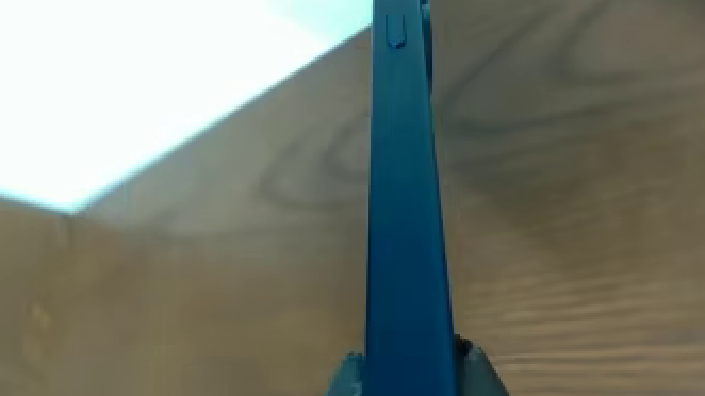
is the camera less than 1200 millimeters away from the spot at (224, 165)
Answer: Yes
is the camera less than 1200 millimeters away from the spot at (5, 277)
Answer: Yes
is the camera less than 500 millimeters away from the spot at (574, 167)
Answer: Yes
